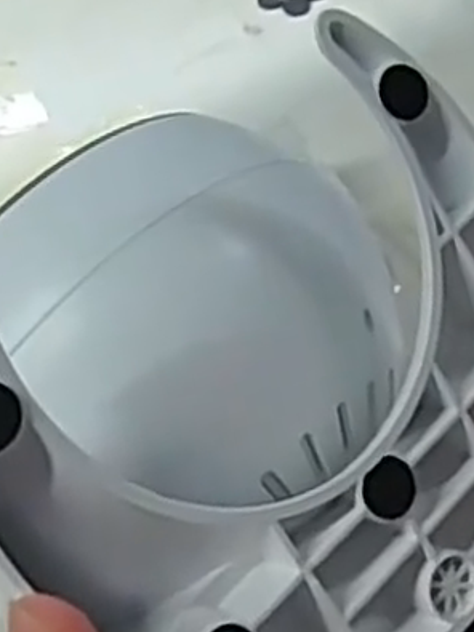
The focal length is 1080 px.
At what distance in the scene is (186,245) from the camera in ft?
0.681

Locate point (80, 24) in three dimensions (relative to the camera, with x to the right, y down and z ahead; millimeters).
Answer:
(-60, -110, 404)

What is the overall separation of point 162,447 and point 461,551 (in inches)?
2.35

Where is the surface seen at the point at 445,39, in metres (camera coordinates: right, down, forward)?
(0.078, -0.103, 0.393)

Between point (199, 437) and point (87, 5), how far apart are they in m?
0.254

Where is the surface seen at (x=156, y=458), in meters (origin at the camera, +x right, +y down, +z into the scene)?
(-0.014, 0.025, 0.201)

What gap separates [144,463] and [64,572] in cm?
2.3

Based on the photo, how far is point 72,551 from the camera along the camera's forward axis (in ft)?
0.613

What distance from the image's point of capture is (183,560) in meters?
0.197

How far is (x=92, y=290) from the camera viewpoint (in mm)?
202

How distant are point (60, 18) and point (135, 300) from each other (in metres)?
0.236

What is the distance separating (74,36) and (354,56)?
0.738ft

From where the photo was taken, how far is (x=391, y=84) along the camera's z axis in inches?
7.90

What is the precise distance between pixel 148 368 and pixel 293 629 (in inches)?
2.07

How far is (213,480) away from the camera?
0.673 ft

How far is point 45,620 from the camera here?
6.41 inches

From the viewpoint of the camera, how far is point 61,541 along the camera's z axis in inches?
7.29

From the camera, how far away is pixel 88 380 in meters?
0.198
